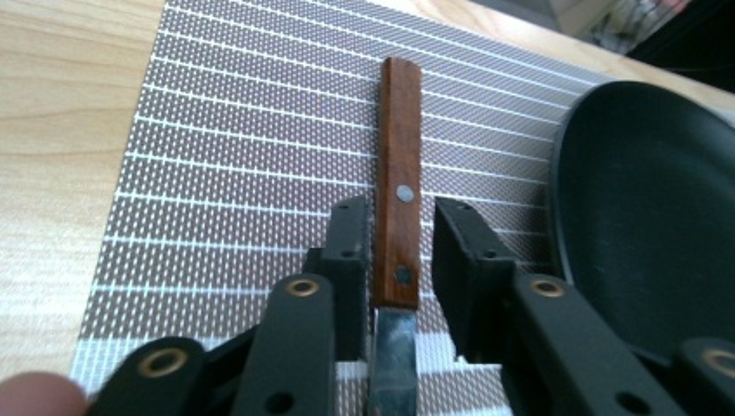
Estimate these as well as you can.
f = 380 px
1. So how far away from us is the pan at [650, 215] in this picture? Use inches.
It's roughly 7.3 in from the lens.
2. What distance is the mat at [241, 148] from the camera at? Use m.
Maybe 0.125 m.
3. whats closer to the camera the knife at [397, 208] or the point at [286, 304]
The point at [286, 304], it seems.
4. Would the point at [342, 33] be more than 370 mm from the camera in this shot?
nope
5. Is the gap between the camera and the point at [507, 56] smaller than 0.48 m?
yep
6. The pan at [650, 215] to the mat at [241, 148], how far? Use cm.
Approximately 19.3 cm.
